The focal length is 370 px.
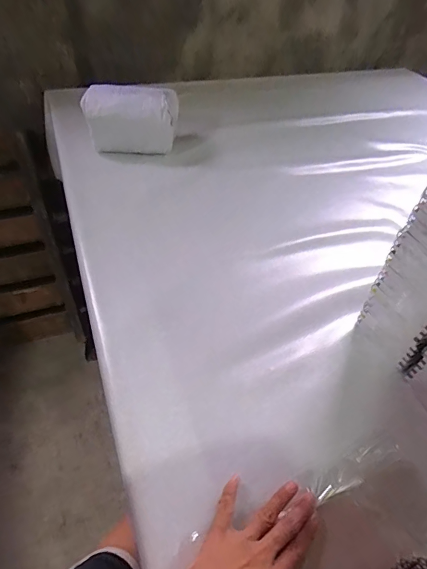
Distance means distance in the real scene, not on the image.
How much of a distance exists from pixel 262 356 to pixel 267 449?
0.392 ft

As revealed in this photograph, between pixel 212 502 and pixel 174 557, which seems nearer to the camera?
pixel 174 557

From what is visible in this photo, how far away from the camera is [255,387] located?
1.475 feet

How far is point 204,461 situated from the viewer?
0.390 meters

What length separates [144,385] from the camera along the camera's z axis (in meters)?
0.439

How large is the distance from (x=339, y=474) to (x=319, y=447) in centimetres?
3.4

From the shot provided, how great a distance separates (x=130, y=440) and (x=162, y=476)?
0.051m

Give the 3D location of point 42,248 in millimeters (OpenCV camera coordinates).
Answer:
(-557, -119, 1229)

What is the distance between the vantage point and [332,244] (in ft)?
2.076

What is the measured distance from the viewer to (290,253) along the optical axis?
61.5 cm

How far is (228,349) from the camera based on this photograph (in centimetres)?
48.7

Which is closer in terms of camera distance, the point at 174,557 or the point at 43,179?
the point at 174,557

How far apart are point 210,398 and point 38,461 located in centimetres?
93.6

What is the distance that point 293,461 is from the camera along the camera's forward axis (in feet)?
1.296

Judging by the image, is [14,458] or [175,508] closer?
[175,508]

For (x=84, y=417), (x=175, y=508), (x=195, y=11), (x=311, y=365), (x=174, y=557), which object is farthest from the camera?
(x=84, y=417)

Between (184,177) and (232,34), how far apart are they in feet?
2.279

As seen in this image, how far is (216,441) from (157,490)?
78mm

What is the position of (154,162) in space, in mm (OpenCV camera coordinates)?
(-120, -249, 764)

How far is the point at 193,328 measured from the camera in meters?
0.510

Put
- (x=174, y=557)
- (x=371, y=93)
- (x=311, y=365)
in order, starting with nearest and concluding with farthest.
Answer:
(x=174, y=557) < (x=311, y=365) < (x=371, y=93)

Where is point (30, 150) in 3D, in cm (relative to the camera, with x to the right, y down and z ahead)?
(-49.6, -36.5, 102.9)

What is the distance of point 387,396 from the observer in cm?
45.2
